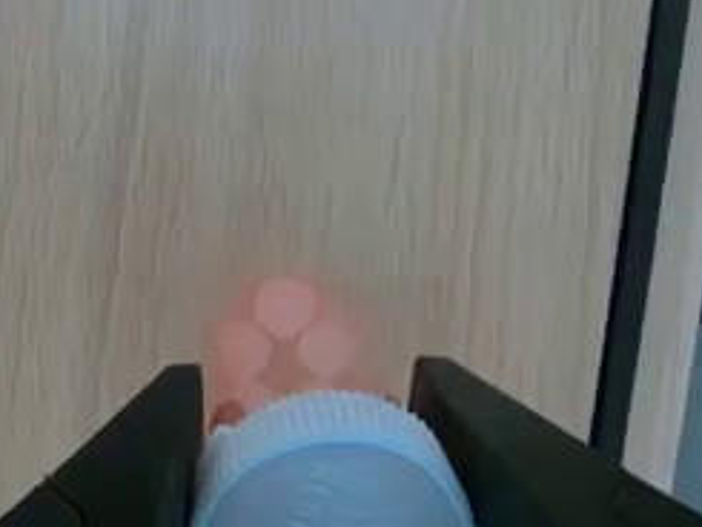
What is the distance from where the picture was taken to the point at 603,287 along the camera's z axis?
6.43 inches

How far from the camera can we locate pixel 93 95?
0.447 feet

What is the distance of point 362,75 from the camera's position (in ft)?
0.485

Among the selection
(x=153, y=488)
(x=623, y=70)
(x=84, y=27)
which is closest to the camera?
(x=153, y=488)

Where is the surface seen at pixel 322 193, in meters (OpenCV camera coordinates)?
(-0.005, -0.011, 0.149)

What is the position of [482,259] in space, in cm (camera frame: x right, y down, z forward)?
(2.1, -0.1, 15.7)

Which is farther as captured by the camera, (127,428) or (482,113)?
(482,113)

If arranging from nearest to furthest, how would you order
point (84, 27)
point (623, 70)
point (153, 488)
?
1. point (153, 488)
2. point (84, 27)
3. point (623, 70)

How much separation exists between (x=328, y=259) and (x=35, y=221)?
4.7cm

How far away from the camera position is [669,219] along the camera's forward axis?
17.2cm

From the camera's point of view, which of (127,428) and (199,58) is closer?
(127,428)

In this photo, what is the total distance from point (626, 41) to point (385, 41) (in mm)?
40

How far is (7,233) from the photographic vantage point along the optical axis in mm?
135

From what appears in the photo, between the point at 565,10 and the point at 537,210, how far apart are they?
0.033m

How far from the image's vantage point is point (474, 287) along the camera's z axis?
15.8 cm

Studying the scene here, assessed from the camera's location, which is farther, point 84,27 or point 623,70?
point 623,70

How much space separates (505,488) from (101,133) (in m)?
0.086

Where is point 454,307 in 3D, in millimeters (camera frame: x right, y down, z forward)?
(16, 7, 157)

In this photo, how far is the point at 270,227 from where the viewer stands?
0.147 meters

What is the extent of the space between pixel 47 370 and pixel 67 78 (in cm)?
4.6

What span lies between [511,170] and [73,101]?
72 mm

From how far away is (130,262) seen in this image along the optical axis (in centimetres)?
14.1

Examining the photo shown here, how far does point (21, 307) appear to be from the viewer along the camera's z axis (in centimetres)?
13.7
